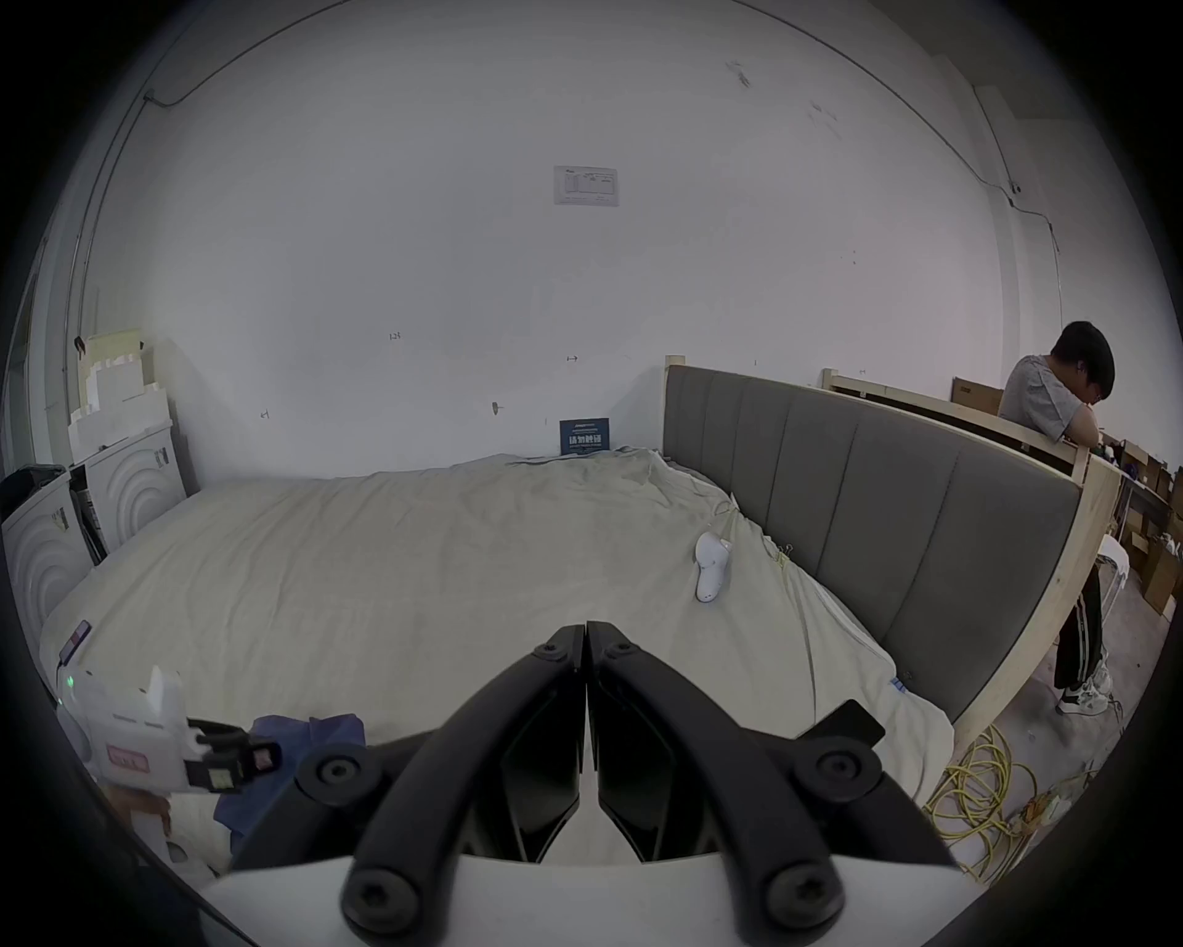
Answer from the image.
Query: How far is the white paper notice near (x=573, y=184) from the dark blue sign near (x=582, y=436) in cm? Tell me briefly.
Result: Somewhere around 92.4 centimetres.
